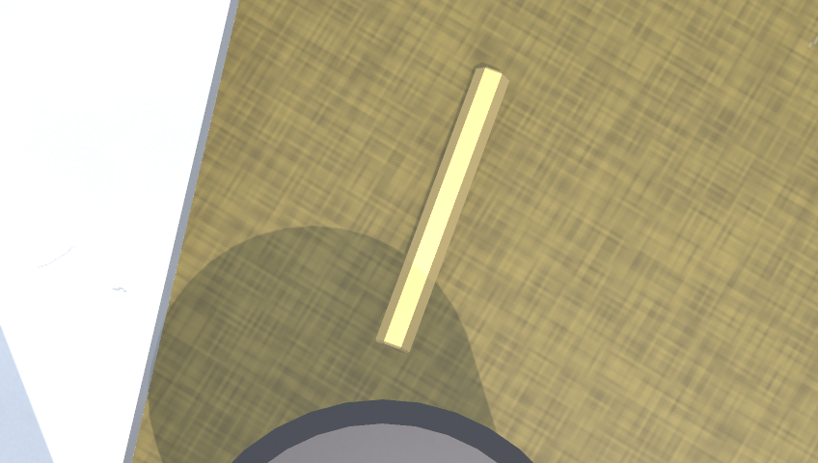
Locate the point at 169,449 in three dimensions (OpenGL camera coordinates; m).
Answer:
(-0.051, -0.046, -0.431)

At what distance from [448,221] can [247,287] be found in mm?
45

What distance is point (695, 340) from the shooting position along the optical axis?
0.436m

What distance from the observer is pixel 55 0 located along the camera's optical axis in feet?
1.421

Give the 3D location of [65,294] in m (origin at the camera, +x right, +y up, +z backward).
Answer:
(-0.072, -0.013, -0.423)

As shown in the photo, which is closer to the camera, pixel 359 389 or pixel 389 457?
pixel 389 457

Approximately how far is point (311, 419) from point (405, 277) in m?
0.121

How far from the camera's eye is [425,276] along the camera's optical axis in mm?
431

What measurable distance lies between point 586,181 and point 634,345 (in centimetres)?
3.7

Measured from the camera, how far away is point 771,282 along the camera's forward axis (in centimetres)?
43.8

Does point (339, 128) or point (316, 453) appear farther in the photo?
point (339, 128)

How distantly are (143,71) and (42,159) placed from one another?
0.092 ft

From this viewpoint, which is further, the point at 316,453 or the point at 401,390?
the point at 401,390

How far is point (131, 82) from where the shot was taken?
1.412 ft

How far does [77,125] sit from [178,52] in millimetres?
26

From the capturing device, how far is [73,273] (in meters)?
0.424

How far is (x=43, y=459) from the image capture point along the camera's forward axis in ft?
1.369

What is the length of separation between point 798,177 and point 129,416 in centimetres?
15.2

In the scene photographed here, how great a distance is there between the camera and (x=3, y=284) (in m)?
0.423

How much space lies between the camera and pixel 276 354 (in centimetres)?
43.4

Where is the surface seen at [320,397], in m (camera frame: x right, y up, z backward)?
(-0.019, -0.035, -0.433)
